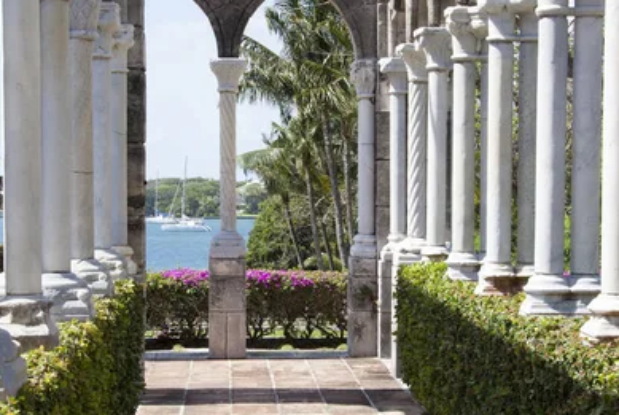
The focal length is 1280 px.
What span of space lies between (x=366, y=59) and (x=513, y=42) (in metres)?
5.67

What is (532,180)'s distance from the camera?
9.81 m

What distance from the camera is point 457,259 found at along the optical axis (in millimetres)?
11268

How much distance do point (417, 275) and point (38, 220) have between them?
576 centimetres

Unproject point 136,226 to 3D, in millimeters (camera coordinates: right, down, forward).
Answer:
(-1711, 189, 12696)

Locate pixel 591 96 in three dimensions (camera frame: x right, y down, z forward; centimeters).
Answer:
(172, -68, 781)

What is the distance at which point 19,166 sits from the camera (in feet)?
22.1

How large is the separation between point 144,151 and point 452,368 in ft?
15.8

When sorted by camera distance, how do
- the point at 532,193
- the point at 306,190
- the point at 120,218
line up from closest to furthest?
the point at 532,193 → the point at 120,218 → the point at 306,190

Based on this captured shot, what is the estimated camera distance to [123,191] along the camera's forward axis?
11887 millimetres

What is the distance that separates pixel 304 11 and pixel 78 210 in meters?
25.6

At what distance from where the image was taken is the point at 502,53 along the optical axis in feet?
32.0

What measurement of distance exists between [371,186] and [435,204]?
2348 mm

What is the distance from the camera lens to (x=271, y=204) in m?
48.2

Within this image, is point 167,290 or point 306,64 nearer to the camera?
point 167,290

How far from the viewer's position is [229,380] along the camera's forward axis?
13.0 meters

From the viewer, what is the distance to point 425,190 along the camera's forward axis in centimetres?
1393

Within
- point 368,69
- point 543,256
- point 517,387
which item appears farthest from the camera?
point 368,69

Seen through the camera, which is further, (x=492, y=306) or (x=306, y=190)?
(x=306, y=190)

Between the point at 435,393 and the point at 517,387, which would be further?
the point at 435,393

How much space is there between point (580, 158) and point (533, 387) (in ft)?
5.91

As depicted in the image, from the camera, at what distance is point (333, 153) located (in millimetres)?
36321

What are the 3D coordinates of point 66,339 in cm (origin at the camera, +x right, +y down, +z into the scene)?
(-126, 68, 666)
